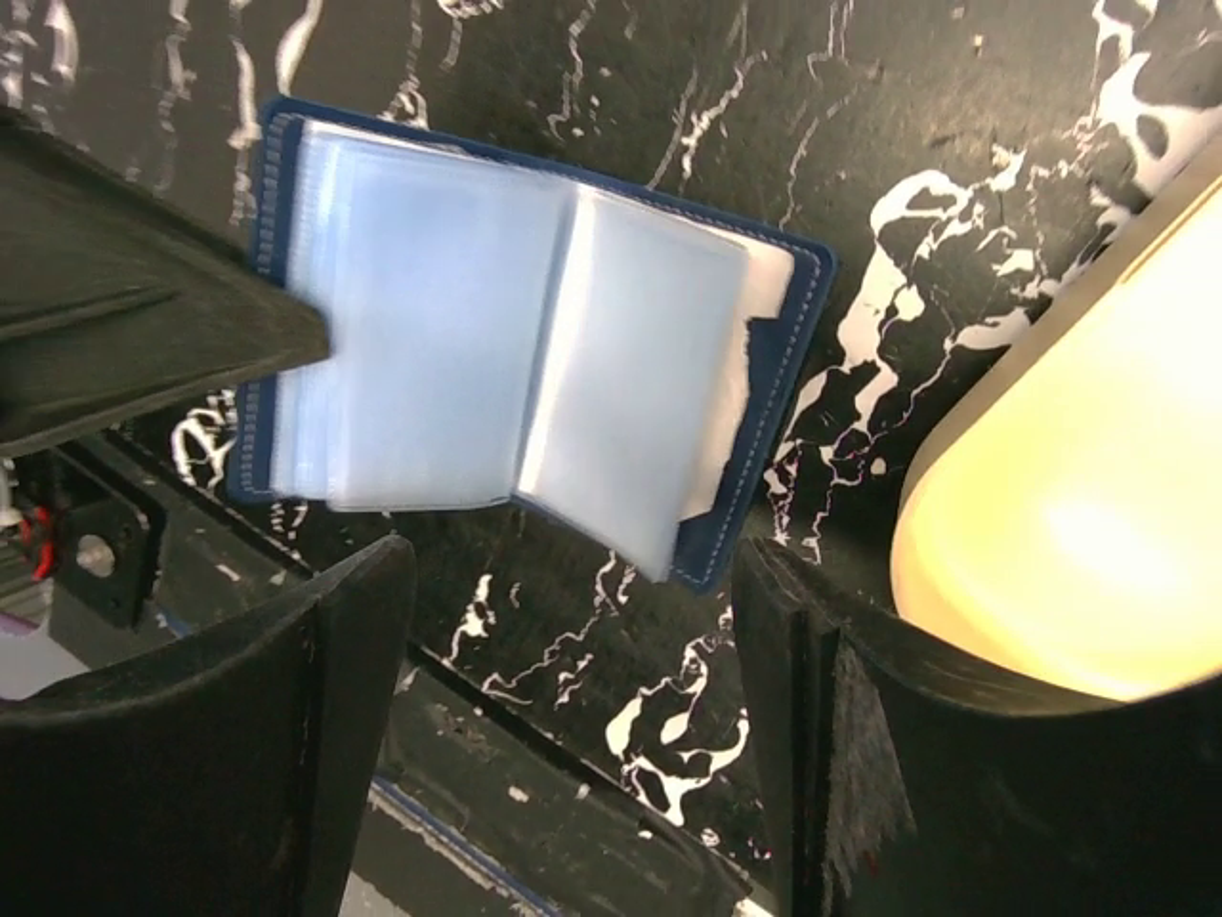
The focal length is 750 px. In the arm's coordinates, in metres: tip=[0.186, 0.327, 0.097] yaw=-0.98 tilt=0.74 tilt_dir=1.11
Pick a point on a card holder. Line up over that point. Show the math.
Card holder: pixel (569, 342)
Where the gripper would land: (666, 479)
Gap right in the picture ≈ -0.031 m
Gap up in the picture ≈ 0.034 m
Picture right, in the arm's axes = (cos(yaw), sin(yaw)) = (cos(-0.98), sin(-0.98)) = (0.557, -0.830)
Picture up, in the arm's axes = (-sin(yaw), cos(yaw)) = (0.830, 0.557)
Move = gap right * picture right + gap up * picture up = -0.031 * (0.557, -0.830) + 0.034 * (0.830, 0.557) = (0.011, 0.045) m
Target = tip + move = (0.186, 0.327) + (0.011, 0.045) = (0.197, 0.372) m
Length of the move = sqrt(0.011^2 + 0.045^2) = 0.046 m
Lined up before the move (within 0.02 m)? 0.046 >= 0.02, so no
